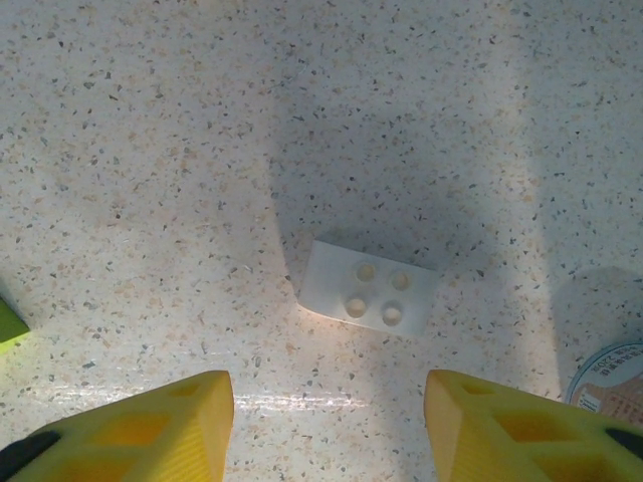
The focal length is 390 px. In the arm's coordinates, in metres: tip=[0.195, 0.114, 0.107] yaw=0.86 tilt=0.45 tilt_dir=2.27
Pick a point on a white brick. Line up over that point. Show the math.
White brick: pixel (369, 285)
Where the gripper would land: (311, 313)
Offset right in the image: about 0.024 m
Offset up in the image: about 0.015 m
Image right, in the arm's axes = (cos(yaw), sin(yaw)) = (cos(0.86), sin(0.86)) = (0.652, 0.758)
Image up, in the arm's axes = (-sin(yaw), cos(yaw)) = (-0.758, 0.652)
Move = offset right * image right + offset up * image up = 0.024 * (0.652, 0.758) + 0.015 * (-0.758, 0.652) = (0.004, 0.028) m
Target = tip + move = (0.195, 0.114) + (0.004, 0.028) = (0.199, 0.142) m
Distance to move = sqrt(0.004^2 + 0.028^2) = 0.028 m
Lined up already (within 0.02 m)? 0.028 >= 0.02, so no
